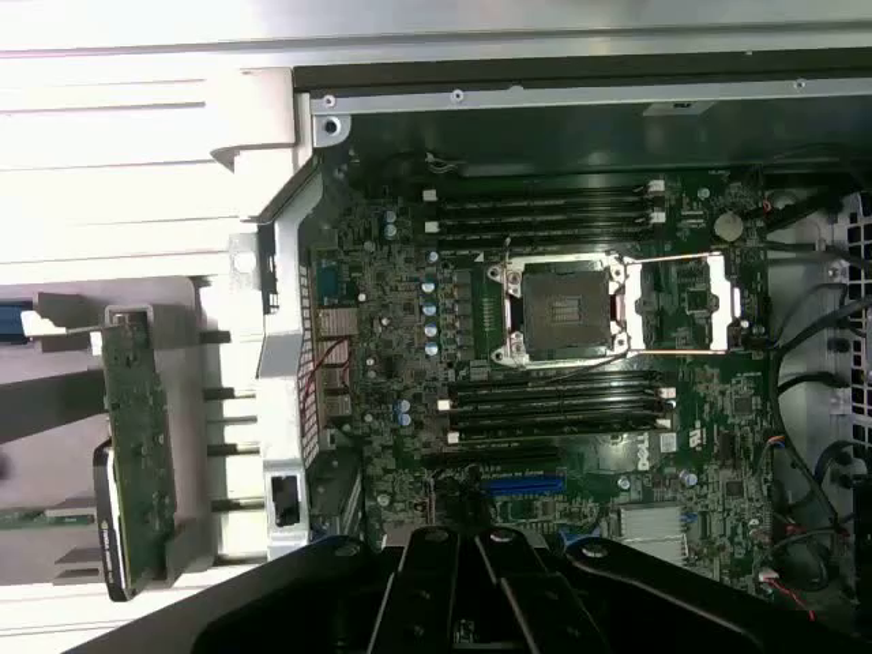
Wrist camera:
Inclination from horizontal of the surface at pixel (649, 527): 1 deg
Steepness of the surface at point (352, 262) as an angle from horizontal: 4 deg
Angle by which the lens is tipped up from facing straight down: 2 deg
